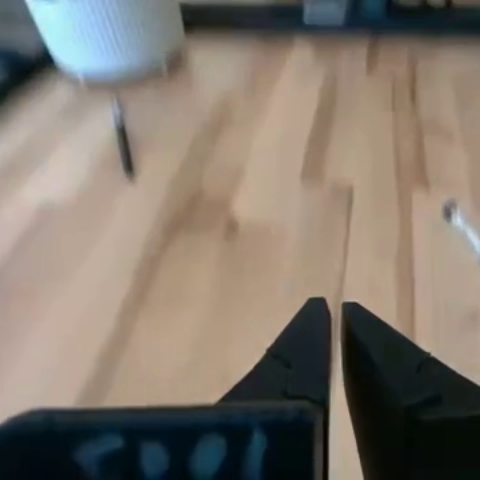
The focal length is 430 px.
The left-right offset of the thin dark-handled makeup brush @ x=454, y=218 with respect to the end effector is 10 centimetres to the right.
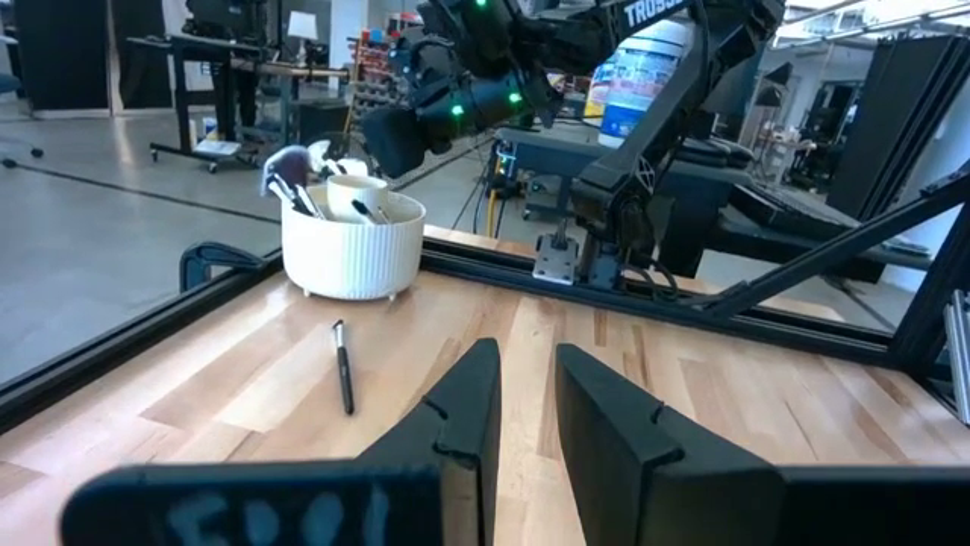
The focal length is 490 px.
The left-right offset of the cup @ x=352, y=188 with respect to the end effector is 15 centimetres to the left.
